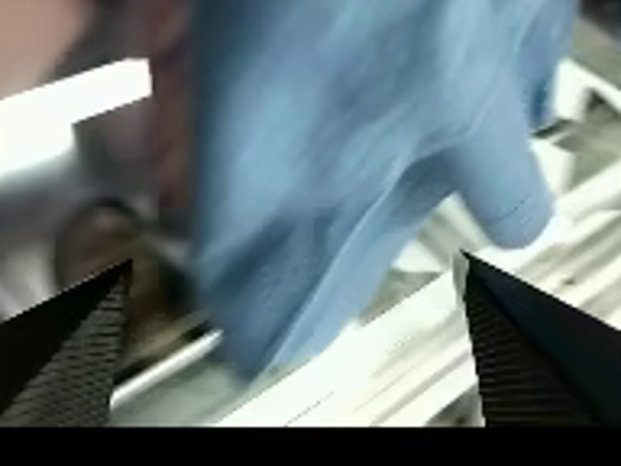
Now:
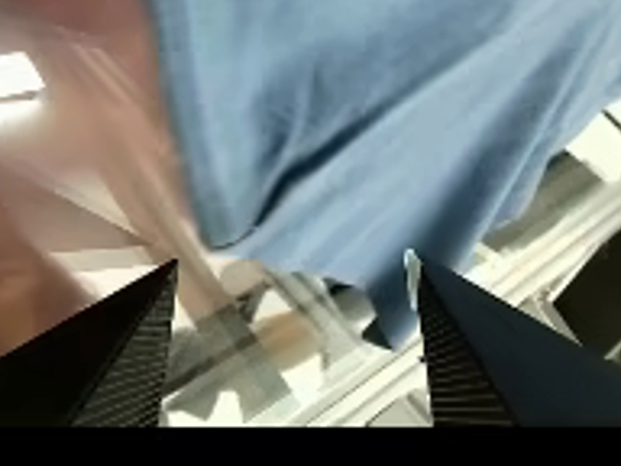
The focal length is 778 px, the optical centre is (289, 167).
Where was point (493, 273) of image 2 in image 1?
out of view
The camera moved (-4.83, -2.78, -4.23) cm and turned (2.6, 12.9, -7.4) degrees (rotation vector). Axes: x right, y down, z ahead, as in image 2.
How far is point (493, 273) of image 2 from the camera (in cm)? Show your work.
In image 1: out of view, so can't triangulate
Estimated depth: about 52.5 cm
